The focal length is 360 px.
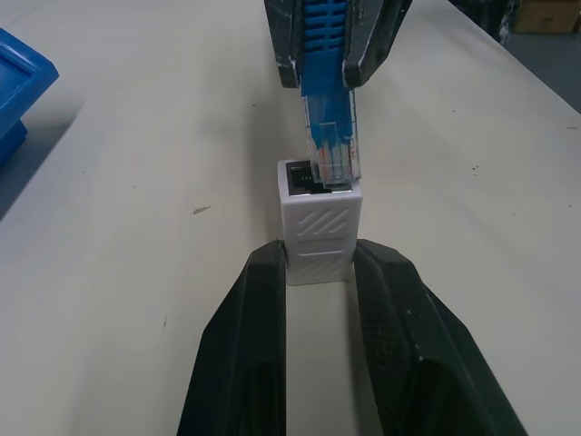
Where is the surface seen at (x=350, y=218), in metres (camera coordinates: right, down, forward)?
(0.015, 0.000, 0.088)

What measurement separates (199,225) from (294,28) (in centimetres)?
7.5

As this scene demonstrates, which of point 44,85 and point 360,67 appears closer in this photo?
point 360,67

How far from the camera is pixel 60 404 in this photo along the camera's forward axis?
0.087m

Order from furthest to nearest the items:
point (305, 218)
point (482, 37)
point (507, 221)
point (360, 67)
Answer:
1. point (482, 37)
2. point (507, 221)
3. point (305, 218)
4. point (360, 67)

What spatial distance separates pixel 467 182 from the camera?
0.422ft

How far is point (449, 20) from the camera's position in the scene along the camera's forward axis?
22.5cm

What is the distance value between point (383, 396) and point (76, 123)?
0.616 feet

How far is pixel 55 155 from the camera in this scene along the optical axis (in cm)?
16.4

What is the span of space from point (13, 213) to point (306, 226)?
126mm

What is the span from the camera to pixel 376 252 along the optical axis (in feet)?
0.280

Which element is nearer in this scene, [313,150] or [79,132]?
[313,150]

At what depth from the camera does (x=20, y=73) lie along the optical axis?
15.0cm

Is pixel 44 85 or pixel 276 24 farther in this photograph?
pixel 44 85

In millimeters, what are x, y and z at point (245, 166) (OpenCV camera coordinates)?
(-19, -22, 147)

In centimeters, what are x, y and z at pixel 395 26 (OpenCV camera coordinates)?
(2.3, -4.2, 7.7)

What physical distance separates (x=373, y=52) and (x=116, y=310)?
0.096m

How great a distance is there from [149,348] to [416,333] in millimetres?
69

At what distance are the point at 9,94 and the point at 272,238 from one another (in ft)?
0.413

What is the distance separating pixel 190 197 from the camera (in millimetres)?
136

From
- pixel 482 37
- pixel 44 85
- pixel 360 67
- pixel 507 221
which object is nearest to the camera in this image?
pixel 360 67

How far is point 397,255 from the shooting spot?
8.3cm

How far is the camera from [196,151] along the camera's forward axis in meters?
0.157
